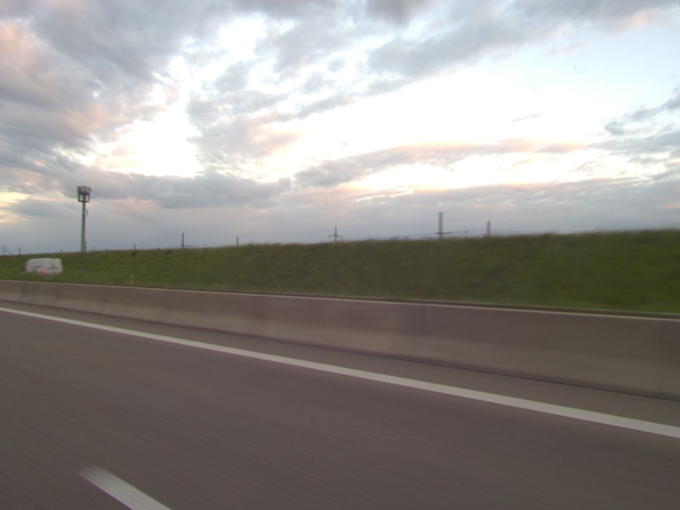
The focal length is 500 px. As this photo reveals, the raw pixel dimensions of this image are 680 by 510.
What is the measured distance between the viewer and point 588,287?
26.3 meters

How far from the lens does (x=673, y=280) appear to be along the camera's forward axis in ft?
79.7

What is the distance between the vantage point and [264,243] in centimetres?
5244

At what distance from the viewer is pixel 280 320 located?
9.43m

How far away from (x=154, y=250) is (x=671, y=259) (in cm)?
5802

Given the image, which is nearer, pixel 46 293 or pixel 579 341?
pixel 579 341

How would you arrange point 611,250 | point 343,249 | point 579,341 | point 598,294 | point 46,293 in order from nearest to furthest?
point 579,341 < point 46,293 < point 598,294 < point 611,250 < point 343,249

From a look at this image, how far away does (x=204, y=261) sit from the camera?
53938 mm

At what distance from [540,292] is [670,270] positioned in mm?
6028

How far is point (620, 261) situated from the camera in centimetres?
2694

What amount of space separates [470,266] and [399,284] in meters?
4.79

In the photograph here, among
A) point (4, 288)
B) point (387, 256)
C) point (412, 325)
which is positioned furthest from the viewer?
point (387, 256)

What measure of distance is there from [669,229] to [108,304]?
28.5m

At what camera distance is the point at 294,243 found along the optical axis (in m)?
48.8

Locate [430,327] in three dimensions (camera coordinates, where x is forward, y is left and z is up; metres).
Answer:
(7.37, -1.32, -1.03)

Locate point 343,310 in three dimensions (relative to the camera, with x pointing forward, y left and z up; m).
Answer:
(8.48, -0.05, -0.91)

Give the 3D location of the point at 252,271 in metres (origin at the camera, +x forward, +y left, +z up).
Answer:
(46.16, 8.13, -1.42)

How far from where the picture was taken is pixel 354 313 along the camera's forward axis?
27.3ft

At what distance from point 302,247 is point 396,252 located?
11.4 meters

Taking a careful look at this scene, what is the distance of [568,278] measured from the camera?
27478 mm

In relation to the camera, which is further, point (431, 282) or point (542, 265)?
point (431, 282)

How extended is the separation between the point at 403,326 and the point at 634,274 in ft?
74.9
